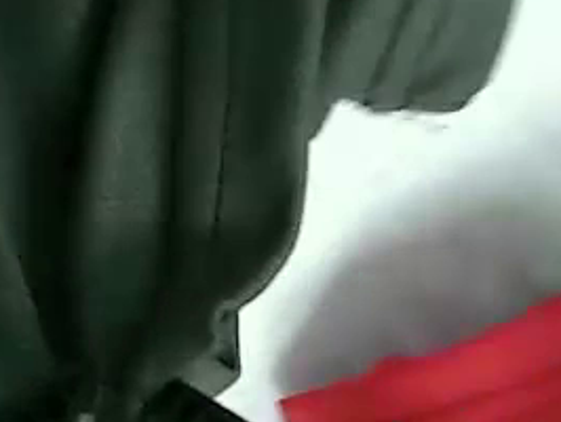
measured depth of pixel (344, 144):
20 cm.
measured depth of pixel (389, 180):
20 cm.
measured depth of pixel (374, 81):
18 cm.
measured depth of pixel (505, 330):
18 cm.
